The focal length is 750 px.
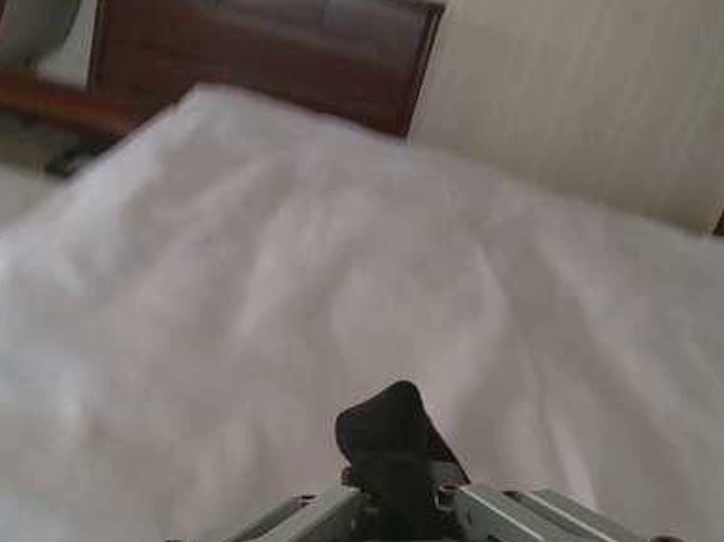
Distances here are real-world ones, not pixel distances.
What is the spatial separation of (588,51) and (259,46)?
1406 millimetres

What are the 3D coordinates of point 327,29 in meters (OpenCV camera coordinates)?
(-0.118, -0.838, 2.630)

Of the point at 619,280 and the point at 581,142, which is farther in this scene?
the point at 581,142

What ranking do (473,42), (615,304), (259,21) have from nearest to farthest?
(615,304), (259,21), (473,42)

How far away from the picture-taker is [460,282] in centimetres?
66.7

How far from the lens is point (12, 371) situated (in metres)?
0.392

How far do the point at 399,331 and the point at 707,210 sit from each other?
3.263 meters

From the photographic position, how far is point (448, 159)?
48.00 inches

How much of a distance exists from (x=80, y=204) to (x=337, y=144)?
0.482 meters

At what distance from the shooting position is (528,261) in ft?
2.658

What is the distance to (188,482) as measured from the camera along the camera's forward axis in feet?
1.100

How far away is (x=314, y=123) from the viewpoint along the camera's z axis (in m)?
1.180

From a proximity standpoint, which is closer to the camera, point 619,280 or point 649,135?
point 619,280

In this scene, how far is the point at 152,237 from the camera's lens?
0.619 metres

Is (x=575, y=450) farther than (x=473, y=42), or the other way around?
(x=473, y=42)

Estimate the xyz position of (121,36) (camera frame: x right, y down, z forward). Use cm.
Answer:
(-82.7, -80.6, 259.7)

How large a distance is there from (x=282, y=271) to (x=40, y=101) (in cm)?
78.6

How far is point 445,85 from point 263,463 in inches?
116.85

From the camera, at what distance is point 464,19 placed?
121.51 inches

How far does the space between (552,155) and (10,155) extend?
85.91 inches

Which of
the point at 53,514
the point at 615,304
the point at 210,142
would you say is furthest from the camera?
the point at 210,142

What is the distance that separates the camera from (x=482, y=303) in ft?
2.065

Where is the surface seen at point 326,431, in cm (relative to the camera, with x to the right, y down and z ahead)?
(-2.0, 9.0, 41.2)
